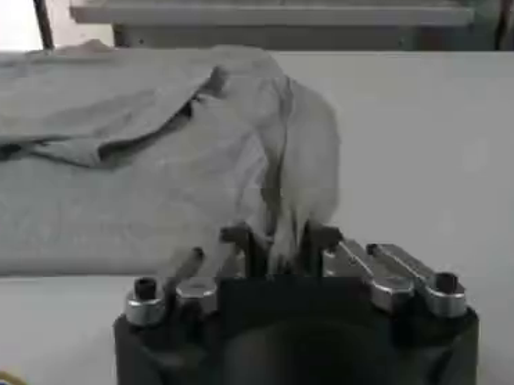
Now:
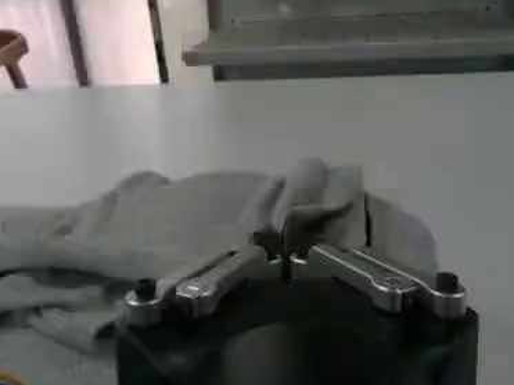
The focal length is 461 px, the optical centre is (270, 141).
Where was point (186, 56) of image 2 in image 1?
[76, 11]
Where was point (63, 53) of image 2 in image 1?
out of view
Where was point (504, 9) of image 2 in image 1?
out of view
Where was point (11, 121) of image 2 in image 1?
out of view
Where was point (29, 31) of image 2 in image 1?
out of view
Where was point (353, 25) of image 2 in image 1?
out of view
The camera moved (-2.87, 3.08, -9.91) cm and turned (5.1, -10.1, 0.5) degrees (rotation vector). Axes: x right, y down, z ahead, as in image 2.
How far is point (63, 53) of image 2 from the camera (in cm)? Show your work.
In image 1: out of view, so can't triangulate
Estimated depth: about 198.1 cm
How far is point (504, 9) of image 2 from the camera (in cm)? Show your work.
In image 1: out of view, so can't triangulate
Estimated depth: about 134.8 cm
